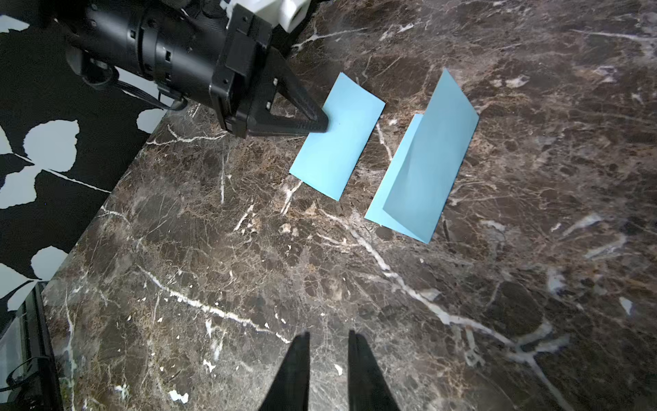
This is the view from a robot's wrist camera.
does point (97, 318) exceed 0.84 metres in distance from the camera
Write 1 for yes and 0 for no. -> 0
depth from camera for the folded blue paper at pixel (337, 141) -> Around 0.237 metres.
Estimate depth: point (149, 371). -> Roughly 0.268 metres from the viewpoint.
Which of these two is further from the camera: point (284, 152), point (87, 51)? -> Point (284, 152) is further away.
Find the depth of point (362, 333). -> Point (362, 333) sits about 0.187 metres away.
